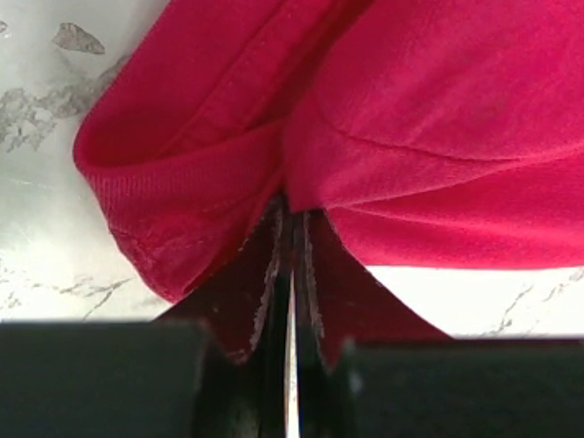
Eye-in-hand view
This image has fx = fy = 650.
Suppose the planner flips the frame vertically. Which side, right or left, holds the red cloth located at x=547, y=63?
Right

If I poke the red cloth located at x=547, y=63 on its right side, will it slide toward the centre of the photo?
Yes

